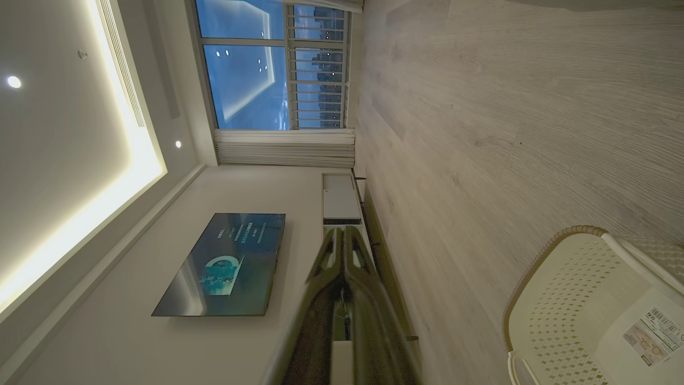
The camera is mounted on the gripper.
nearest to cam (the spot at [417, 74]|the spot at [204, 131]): the spot at [417, 74]
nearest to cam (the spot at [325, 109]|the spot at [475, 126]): the spot at [475, 126]
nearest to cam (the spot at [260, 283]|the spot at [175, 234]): the spot at [260, 283]
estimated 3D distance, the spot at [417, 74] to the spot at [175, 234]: 258 cm
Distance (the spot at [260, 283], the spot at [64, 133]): 229 cm
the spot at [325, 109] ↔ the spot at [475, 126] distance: 352 cm
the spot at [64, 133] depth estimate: 233 cm
